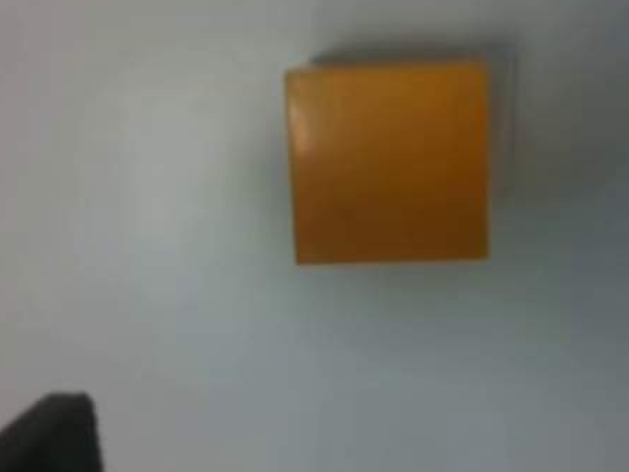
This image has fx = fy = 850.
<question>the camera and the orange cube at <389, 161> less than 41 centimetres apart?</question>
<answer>yes</answer>
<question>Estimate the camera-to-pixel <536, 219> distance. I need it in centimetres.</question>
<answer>about 20.8 centimetres</answer>
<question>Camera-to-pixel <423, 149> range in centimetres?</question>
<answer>about 16.6 centimetres</answer>
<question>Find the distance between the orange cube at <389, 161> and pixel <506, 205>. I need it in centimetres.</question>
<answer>about 5.3 centimetres</answer>
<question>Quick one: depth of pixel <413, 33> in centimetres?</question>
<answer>about 20.0 centimetres</answer>
